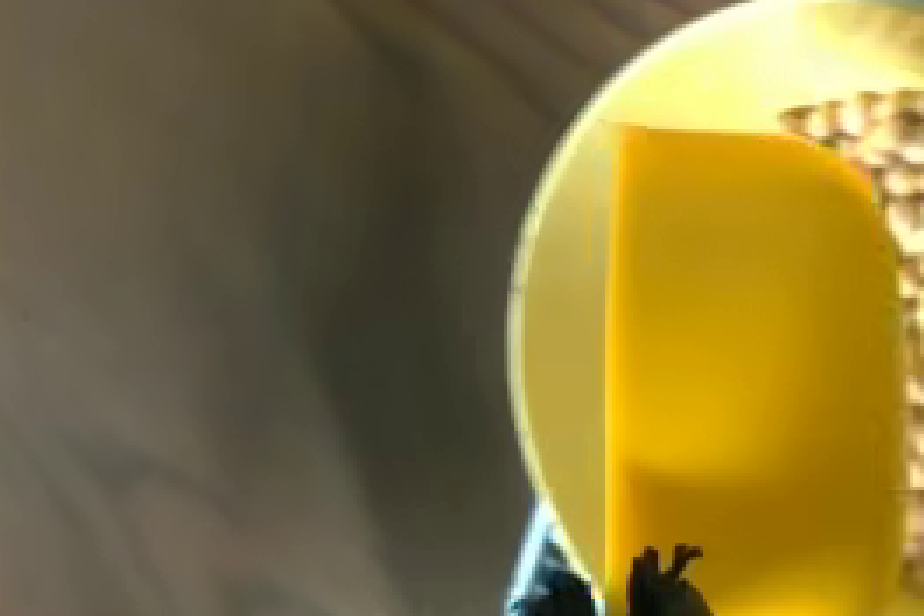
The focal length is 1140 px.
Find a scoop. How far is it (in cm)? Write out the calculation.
Location: (750, 246)
Edge pixels: (605, 397), (899, 401)
Span in the image = sqrt((899 - 605)**2 + (401 - 397)**2) = 294 px
True span ~ 3.1 cm
Distance from the camera = focal length * true span / span in the image = 1140 * 3.1 / 294 = 12.0 cm
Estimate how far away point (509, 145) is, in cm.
31.3
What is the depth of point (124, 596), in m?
0.469
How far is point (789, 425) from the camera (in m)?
0.114
